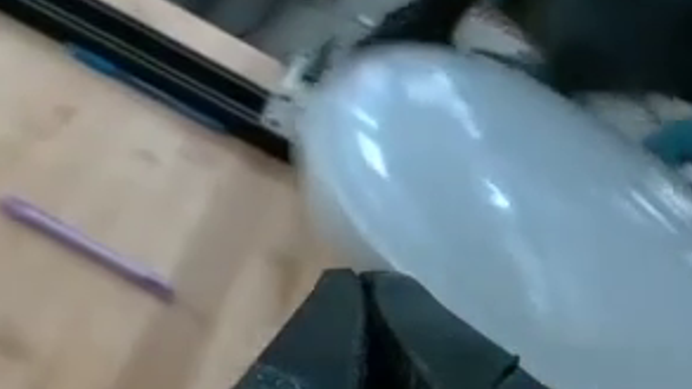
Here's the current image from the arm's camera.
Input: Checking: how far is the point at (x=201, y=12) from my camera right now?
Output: ~2594 millimetres
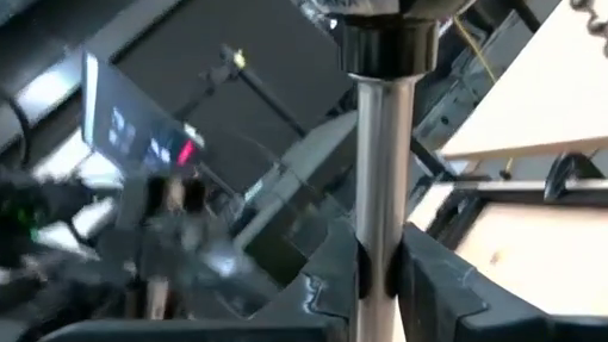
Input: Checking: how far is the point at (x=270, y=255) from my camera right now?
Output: ~841 millimetres
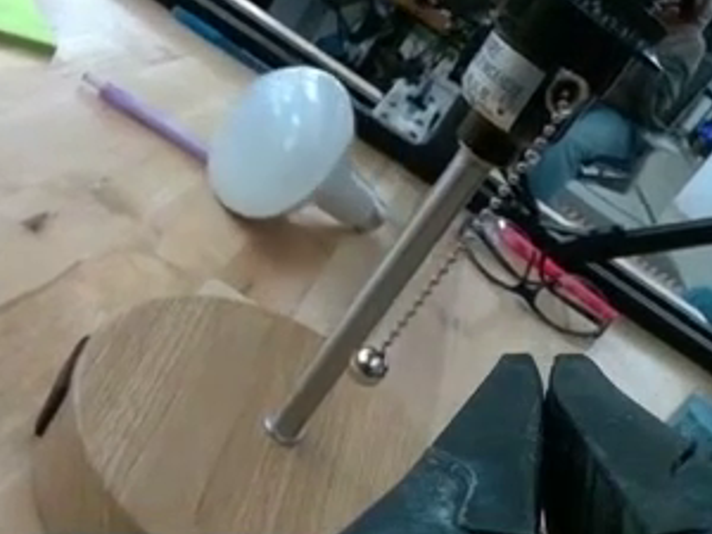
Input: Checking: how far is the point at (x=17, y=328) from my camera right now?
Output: ~299 millimetres
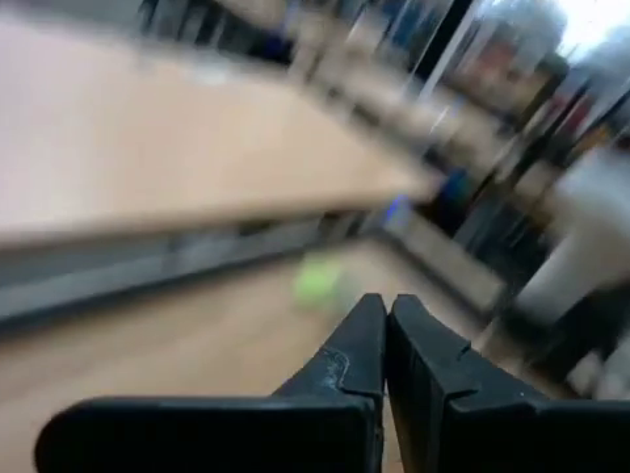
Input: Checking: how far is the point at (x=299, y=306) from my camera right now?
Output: ~554 millimetres
